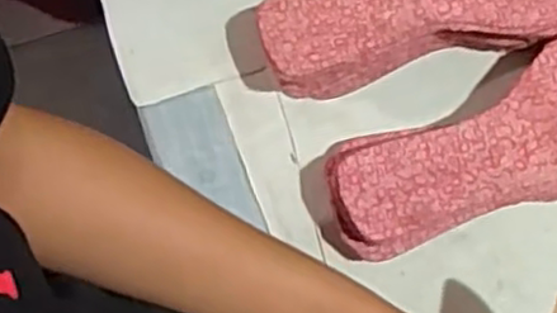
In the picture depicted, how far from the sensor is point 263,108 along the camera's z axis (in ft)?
1.945

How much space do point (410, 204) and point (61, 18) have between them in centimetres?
104.5

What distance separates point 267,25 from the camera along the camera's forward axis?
534 mm

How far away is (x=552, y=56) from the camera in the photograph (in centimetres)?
53.8

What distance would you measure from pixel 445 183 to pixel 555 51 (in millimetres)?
114

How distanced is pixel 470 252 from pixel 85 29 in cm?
98.8

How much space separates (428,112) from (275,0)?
5.52 inches

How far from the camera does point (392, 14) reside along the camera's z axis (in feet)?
1.783

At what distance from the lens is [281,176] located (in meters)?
0.577

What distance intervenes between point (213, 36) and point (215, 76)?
0.030 meters

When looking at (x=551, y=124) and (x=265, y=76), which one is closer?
(x=551, y=124)

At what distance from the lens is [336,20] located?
0.540 m

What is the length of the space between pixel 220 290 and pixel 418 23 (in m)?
0.231

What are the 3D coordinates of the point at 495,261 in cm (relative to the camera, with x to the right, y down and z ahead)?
(14.8, 7.2, 56.9)

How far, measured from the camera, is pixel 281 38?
0.534 m

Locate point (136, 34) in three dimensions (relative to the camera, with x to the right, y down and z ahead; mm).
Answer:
(-99, -86, 601)

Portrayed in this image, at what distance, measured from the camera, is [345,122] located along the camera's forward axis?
590 mm

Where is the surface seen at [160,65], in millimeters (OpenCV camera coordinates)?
(-82, -64, 596)

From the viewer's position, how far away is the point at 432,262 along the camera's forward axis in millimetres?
566

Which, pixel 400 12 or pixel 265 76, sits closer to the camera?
pixel 400 12

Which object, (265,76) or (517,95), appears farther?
(265,76)
